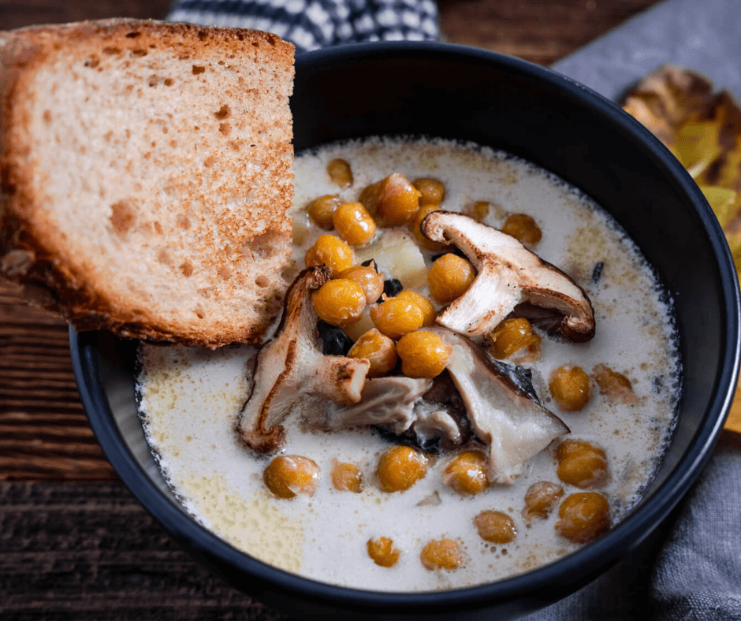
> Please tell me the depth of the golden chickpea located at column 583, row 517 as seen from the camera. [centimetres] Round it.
Roughly 23 cm
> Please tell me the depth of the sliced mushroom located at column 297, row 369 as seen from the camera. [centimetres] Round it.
Roughly 24 cm
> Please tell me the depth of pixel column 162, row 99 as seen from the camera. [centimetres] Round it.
Roughly 23 cm
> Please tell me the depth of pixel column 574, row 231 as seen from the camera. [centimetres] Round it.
Roughly 27 cm
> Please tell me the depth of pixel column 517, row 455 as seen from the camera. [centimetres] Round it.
Roughly 23 cm
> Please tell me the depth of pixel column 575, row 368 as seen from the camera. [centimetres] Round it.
Roughly 24 cm
